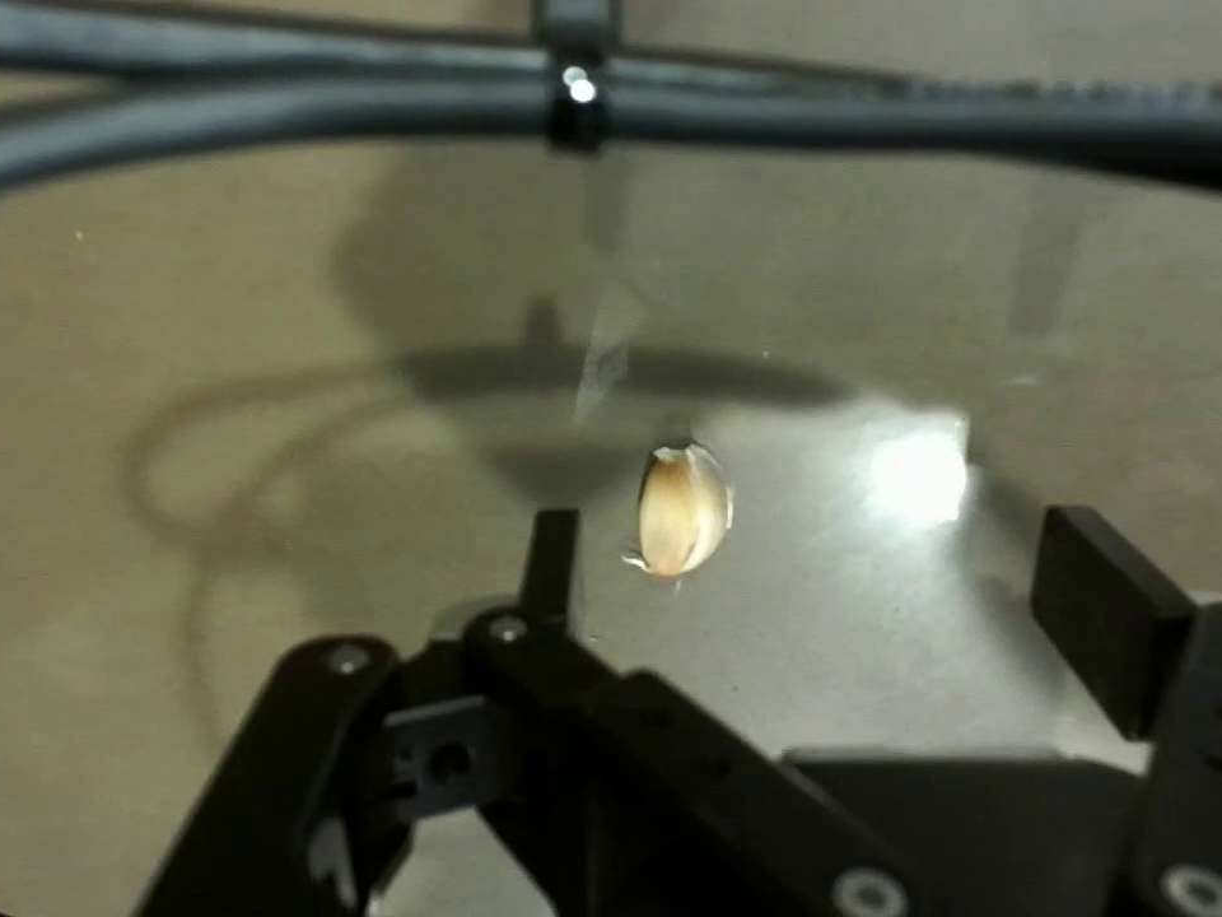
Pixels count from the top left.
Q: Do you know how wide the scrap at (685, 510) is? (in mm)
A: about 22mm
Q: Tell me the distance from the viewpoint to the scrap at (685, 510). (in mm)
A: about 208mm
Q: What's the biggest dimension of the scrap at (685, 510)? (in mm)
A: about 32mm
